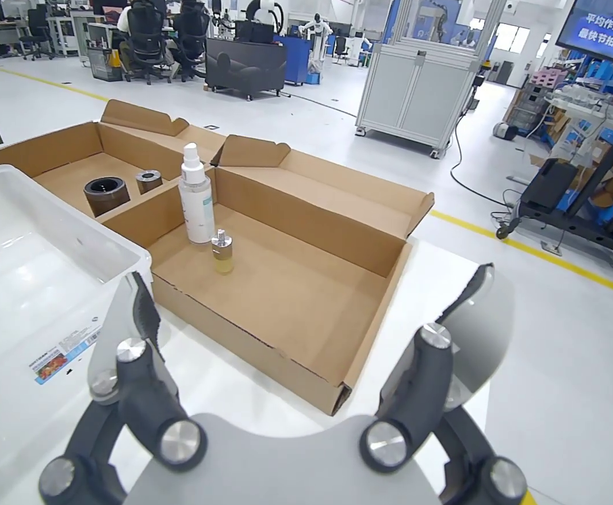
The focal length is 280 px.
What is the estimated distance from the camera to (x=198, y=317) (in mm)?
273

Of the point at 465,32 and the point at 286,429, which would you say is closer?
the point at 286,429

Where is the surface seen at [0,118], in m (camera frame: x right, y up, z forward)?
(-2.674, 1.176, 2.099)

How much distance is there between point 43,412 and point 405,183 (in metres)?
2.217

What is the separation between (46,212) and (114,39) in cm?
468.2

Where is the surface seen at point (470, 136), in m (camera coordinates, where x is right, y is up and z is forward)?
(1.982, 1.414, 3.329)

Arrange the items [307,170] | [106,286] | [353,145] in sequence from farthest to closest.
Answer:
[353,145] > [307,170] > [106,286]

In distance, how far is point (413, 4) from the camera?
225.4cm

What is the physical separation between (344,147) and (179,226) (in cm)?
233.6

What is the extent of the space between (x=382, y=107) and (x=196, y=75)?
10.236ft

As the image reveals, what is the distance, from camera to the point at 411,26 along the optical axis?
2.385 meters

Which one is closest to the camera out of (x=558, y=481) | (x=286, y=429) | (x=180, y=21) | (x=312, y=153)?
(x=286, y=429)

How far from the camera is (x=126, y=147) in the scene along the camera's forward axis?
52.2 cm

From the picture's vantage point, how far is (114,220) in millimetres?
321

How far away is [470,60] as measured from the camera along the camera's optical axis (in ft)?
6.876

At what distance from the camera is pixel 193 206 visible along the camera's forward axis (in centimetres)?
34.9

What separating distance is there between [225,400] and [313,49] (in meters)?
5.202

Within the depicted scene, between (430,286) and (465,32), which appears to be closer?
(430,286)

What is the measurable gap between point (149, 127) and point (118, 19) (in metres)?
4.500

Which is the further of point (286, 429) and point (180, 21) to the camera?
point (180, 21)

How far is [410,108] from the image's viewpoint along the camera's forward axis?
2.452 meters

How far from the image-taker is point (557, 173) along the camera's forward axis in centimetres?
154.5

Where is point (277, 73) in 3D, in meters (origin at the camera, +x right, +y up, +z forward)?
(-0.385, 2.278, 3.438)
